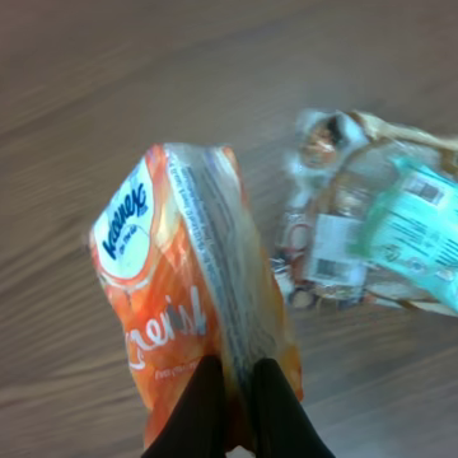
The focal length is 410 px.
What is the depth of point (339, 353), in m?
0.325
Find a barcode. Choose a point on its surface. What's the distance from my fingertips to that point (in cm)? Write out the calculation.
Where the fingertips would meet: at (250, 378), depth ≈ 9.5 cm
Barcode: at (420, 188), depth ≈ 26.8 cm
Ahead = object depth - fingertip depth = 26.8 - 9.5 = 17.3 cm
Right of the fingertips ≈ 11.1 cm
Down from the fingertips ≈ -6.0 cm
Distance = √(ahead² + right² + down²) = √(17.3² + 11.1² + (-6.0)²) = 21.4 cm
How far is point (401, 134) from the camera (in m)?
0.297
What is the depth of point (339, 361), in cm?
32.5
